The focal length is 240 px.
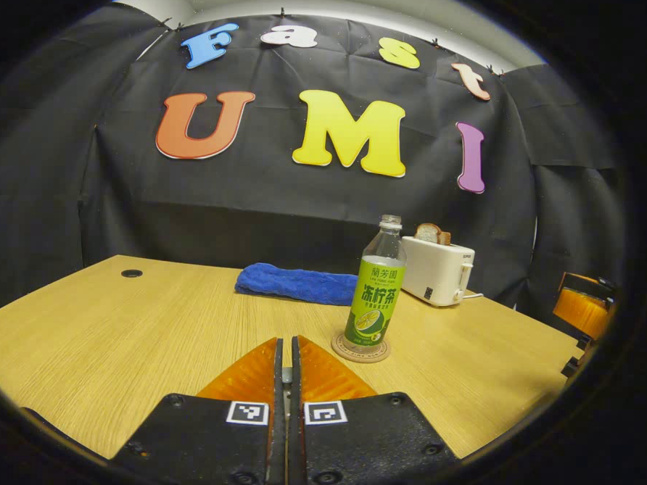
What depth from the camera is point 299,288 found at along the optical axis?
1.489ft

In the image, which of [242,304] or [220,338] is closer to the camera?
[220,338]

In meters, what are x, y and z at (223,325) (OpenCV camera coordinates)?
(-0.143, 0.142, 0.300)

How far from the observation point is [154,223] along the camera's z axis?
51.8 cm

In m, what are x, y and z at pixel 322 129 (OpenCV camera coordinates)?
(0.009, -0.364, 0.591)

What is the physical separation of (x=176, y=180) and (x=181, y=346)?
0.513m

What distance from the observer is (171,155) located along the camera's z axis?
517 millimetres

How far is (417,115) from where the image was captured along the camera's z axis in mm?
647

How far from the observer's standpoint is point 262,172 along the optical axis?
22.44 inches

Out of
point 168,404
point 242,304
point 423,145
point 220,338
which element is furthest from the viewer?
point 423,145

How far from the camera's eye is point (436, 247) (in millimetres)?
492

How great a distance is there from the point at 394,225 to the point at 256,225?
15.55 inches

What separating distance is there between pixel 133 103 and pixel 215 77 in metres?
0.307

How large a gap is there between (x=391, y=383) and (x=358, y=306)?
0.399ft

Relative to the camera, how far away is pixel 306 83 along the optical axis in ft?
1.896

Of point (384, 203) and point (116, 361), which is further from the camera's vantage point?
point (384, 203)

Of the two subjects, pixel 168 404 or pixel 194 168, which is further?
pixel 194 168

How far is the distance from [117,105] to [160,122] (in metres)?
0.241

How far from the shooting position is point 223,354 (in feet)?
0.757

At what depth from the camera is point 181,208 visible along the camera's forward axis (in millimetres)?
528

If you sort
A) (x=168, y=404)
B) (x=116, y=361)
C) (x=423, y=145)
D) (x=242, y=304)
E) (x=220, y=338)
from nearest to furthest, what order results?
(x=168, y=404) < (x=116, y=361) < (x=220, y=338) < (x=242, y=304) < (x=423, y=145)

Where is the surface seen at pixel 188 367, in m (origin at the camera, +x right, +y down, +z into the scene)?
(-0.141, 0.158, 0.188)

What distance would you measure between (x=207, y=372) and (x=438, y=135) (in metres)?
0.916
